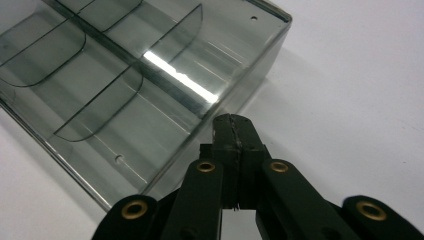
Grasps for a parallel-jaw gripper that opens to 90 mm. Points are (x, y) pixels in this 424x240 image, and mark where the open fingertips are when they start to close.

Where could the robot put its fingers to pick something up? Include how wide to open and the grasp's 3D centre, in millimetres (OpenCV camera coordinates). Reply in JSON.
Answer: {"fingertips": [[192, 83], [248, 139]], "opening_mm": 56, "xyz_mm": [6, -7, 149]}

